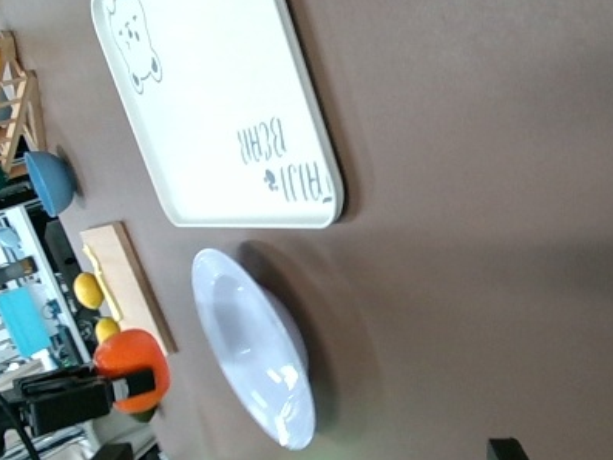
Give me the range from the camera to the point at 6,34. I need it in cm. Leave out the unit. 116.2
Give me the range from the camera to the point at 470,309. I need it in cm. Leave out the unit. 34.8
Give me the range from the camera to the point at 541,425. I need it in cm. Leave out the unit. 33.2
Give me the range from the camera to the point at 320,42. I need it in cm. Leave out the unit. 37.5
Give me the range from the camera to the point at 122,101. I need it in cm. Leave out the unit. 70.1
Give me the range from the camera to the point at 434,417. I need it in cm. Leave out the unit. 42.5
